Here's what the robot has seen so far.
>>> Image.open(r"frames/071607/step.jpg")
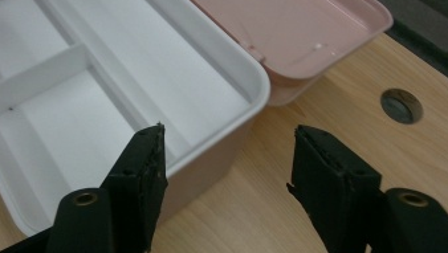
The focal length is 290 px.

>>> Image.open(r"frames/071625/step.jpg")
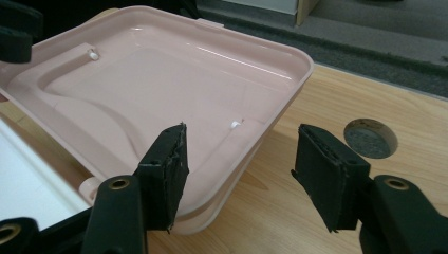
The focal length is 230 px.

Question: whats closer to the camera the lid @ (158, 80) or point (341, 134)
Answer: lid @ (158, 80)

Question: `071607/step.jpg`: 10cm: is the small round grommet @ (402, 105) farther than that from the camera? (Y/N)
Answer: Y.

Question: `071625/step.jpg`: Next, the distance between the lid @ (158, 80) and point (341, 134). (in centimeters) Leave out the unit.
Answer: 19.2

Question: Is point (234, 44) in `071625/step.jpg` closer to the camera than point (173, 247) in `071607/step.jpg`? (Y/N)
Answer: Y.

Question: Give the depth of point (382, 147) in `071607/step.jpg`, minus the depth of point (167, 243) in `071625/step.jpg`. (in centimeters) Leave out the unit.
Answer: 12.0

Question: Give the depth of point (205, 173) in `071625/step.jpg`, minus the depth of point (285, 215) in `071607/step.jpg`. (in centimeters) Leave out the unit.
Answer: -15.6

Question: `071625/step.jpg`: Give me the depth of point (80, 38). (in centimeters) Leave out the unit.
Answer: 22.7

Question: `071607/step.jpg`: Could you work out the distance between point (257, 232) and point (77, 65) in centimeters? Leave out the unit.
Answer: 20.3

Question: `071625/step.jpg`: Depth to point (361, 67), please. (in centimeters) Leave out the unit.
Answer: 112.8

